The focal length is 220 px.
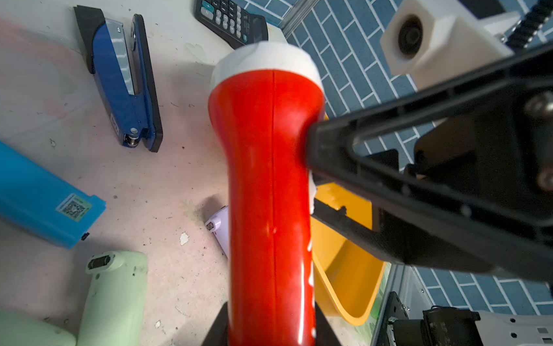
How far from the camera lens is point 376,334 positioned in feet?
1.302

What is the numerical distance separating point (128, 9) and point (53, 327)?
0.340 meters

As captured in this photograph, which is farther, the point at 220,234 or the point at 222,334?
the point at 220,234

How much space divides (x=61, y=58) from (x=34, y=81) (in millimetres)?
38

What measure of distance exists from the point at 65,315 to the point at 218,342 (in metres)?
0.159

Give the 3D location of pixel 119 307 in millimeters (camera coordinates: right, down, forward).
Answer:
(-107, 85, 143)

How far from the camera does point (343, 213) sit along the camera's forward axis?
11.8 centimetres

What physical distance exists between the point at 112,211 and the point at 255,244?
0.188 m

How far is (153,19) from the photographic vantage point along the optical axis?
0.315 meters

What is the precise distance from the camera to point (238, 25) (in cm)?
42.9

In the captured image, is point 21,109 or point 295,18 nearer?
point 21,109

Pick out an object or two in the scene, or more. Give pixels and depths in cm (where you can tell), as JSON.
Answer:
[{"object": "blue flashlight", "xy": [21, 186], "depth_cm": 13.8}, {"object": "dark blue stapler", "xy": [123, 78], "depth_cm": 21.6}, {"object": "orange-yellow storage box", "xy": [346, 274]}, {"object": "calculator", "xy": [228, 14], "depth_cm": 42.4}]

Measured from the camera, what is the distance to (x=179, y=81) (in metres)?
0.305

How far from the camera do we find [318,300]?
0.264 metres

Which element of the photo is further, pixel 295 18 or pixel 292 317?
pixel 295 18

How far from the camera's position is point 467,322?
1.110 feet

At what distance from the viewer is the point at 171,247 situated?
21.3 cm

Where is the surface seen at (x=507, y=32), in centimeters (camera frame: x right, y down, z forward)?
(9.7, -5.5, 9.8)
